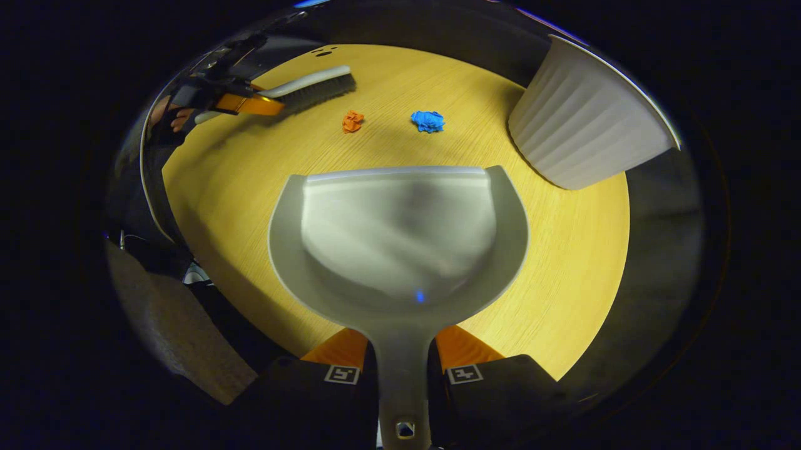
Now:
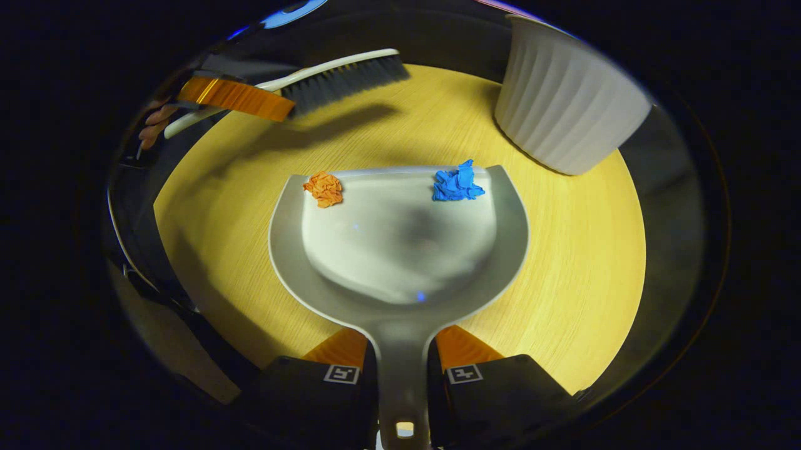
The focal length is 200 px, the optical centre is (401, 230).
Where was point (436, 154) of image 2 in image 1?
[445, 153]
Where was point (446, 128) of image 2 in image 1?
[459, 128]
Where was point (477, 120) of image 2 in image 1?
[491, 122]
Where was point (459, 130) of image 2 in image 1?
[471, 131]
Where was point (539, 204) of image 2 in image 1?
[532, 210]
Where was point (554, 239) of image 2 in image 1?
[541, 243]
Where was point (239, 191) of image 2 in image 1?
[253, 167]
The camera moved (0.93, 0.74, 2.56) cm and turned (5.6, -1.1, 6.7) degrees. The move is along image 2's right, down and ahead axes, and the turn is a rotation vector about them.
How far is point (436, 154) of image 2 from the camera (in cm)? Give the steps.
Same point in image 1: (445, 153)
Lens distortion: too large to triangulate
Depth by eye: about 24.6 cm
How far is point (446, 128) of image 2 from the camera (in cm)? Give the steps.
Same point in image 1: (459, 128)
Lens distortion: too large to triangulate
Depth by eye: about 26.4 cm
